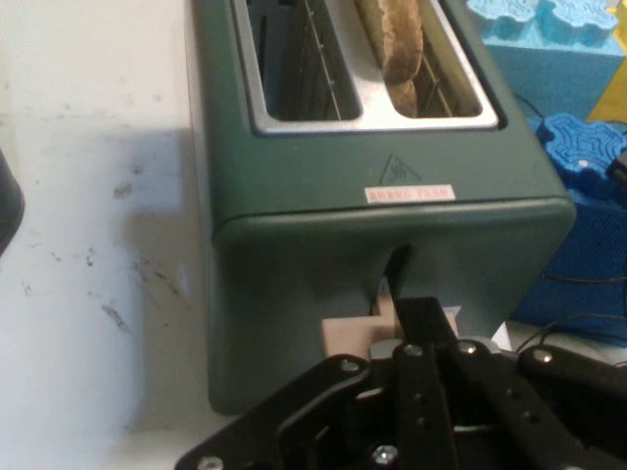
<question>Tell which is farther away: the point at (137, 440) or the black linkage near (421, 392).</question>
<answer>The point at (137, 440).</answer>
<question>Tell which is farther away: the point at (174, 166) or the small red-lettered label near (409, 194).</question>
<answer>The point at (174, 166).</answer>
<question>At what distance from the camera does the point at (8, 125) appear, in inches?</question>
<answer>About 15 inches.</answer>
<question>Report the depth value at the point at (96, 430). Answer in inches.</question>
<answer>About 11 inches.</answer>
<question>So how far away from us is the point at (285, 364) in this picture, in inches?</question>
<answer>About 9 inches.</answer>
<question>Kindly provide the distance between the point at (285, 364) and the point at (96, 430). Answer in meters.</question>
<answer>About 0.10 meters.</answer>
